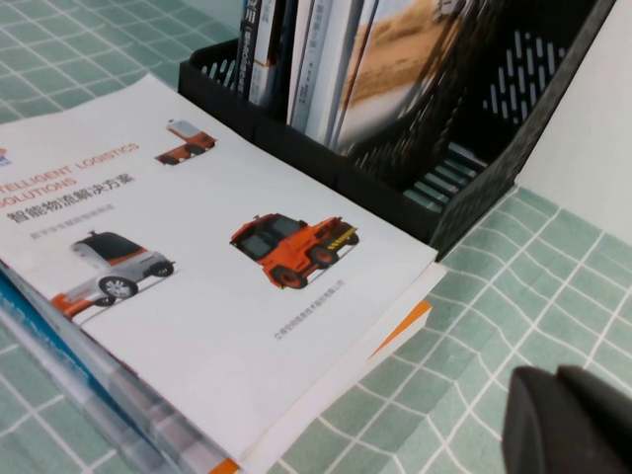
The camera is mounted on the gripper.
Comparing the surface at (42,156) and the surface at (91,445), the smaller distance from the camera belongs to the surface at (91,445).
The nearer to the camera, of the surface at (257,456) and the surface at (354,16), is the surface at (257,456).
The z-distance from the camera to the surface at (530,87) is 62.0 centimeters.
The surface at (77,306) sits 33.7 centimeters from the camera.
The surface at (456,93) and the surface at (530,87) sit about 8.7 centimeters from each other.
